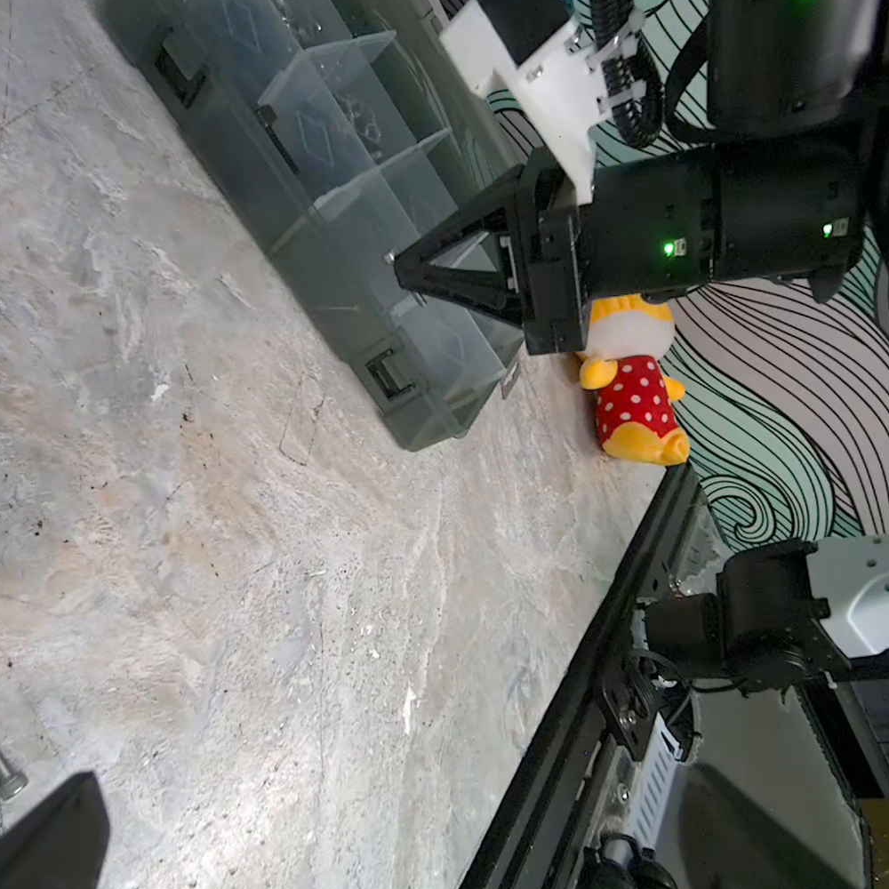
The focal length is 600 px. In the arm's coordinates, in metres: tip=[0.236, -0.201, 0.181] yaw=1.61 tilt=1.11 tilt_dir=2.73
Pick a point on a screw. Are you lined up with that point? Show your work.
Screw: pixel (12, 780)
Going straight down, the gripper lands at: (70, 781)
Gap right in the image ≈ -0.019 m
Gap up in the image ≈ 0.001 m
Image right, in the arm's axes = (cos(yaw), sin(yaw)) = (cos(1.61), sin(1.61)) = (-0.039, 0.999)
Image up, in the arm's axes = (-sin(yaw), cos(yaw)) = (-0.999, -0.039)
Move = gap right × image right + gap up × image up = -0.019 × (-0.039, 0.999) + 0.001 × (-0.999, -0.039) = (0.000, -0.019) m
New position = tip + move = (0.236, -0.201) + (0.000, -0.019) = (0.236, -0.220) m
Length of the move = √(0.000² + (-0.019)²) = 0.019 m
Lined up (within 0.02 m)? 0.019 < 0.02, so yes
